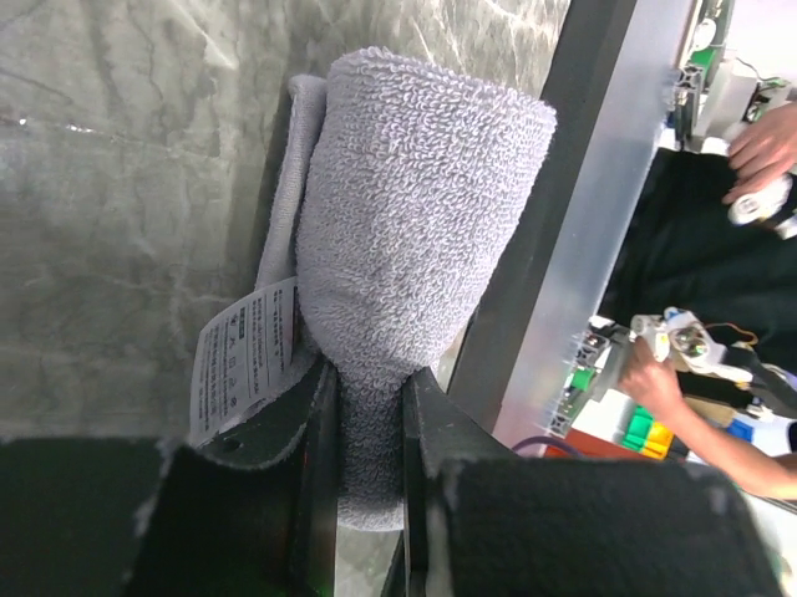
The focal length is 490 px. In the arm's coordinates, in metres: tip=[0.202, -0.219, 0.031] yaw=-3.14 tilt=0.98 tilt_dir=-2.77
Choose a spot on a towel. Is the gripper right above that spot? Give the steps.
Towel: at (430, 152)
Going straight down, the gripper lands at: (313, 328)
Error right in the image: about 0.003 m
Error up in the image: about 0.065 m
Image right, in the arm's axes = (cos(yaw), sin(yaw)) = (cos(-3.14), sin(-3.14)) = (-1.000, -0.002)
Image up, in the arm's axes = (-sin(yaw), cos(yaw)) = (0.002, -1.000)
Move = error right * image right + error up * image up = 0.003 * (-1.000, -0.002) + 0.065 * (0.002, -1.000) = (-0.003, -0.065) m
Goal = tip + move = (0.202, -0.219) + (-0.003, -0.065) = (0.199, -0.284) m
Length of the move = sqrt((-0.003)^2 + (-0.065)^2) = 0.065 m
Lined up (within 0.02 m)? 0.065 >= 0.02, so no
